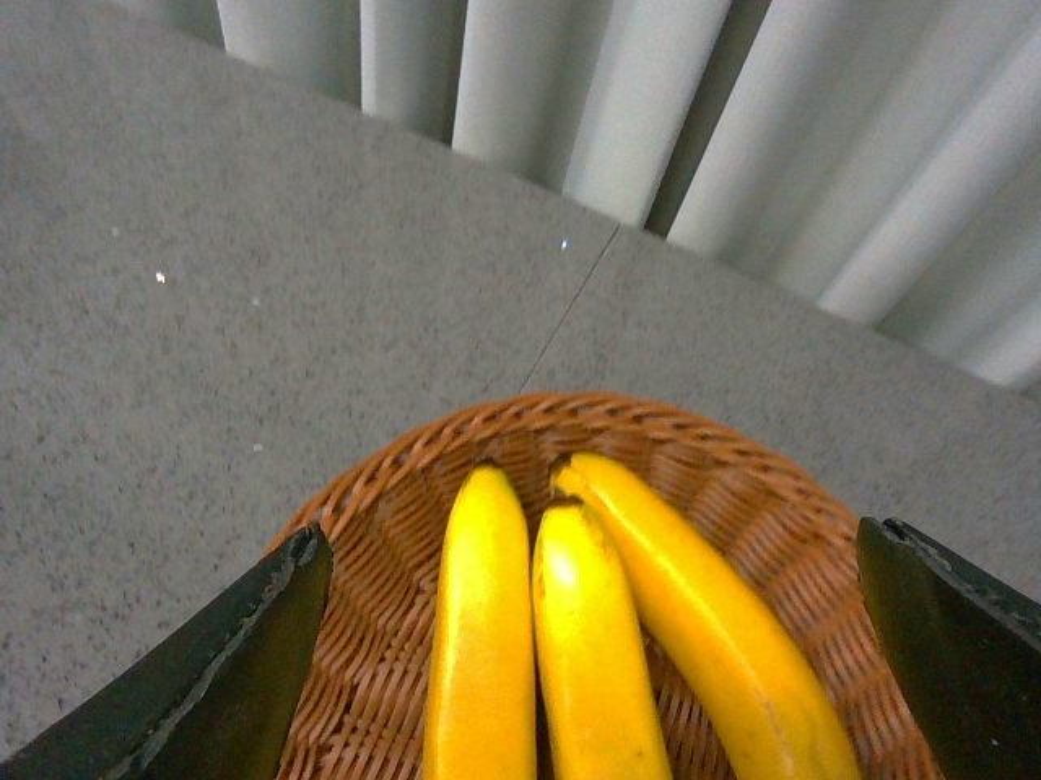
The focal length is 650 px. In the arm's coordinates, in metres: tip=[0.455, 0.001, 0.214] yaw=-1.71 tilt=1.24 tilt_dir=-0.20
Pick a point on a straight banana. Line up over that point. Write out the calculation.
Straight banana: at (605, 727)
Where the gripper would land: (473, 735)
Gap right in the image ~ 0.039 m
Gap up in the image ~ 0.002 m
Image right, in the arm's axes = (cos(yaw), sin(yaw)) = (cos(-1.71), sin(-1.71)) = (-0.139, -0.990)
Image up, in the arm's axes = (-sin(yaw), cos(yaw)) = (0.990, -0.139)
Move = gap right * image right + gap up * image up = 0.039 * (-0.139, -0.990) + 0.002 * (0.990, -0.139) = (-0.003, -0.039) m
New position = tip + move = (0.455, 0.001) + (-0.003, -0.039) = (0.452, -0.038) m
Length of the move = sqrt((-0.003)**2 + (-0.039)**2) = 0.039 m
Lined up already (within 0.02 m)? 0.039 >= 0.02, so no
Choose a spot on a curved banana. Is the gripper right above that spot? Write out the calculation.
Curved banana: at (765, 699)
Where the gripper would land: (473, 735)
Gap right in the image ~ 0.104 m
Gap up in the image ~ 0.019 m
Image right, in the arm's axes = (cos(yaw), sin(yaw)) = (cos(-1.71), sin(-1.71)) = (-0.139, -0.990)
Image up, in the arm's axes = (-sin(yaw), cos(yaw)) = (0.990, -0.139)
Move = gap right * image right + gap up * image up = 0.104 * (-0.139, -0.990) + 0.019 * (0.990, -0.139) = (0.004, -0.106) m
New position = tip + move = (0.455, 0.001) + (0.004, -0.106) = (0.459, -0.105) m
Length of the move = sqrt(0.004**2 + (-0.106)**2) = 0.106 m
Lined up (within 0.02 m)? 0.106 >= 0.02, so no
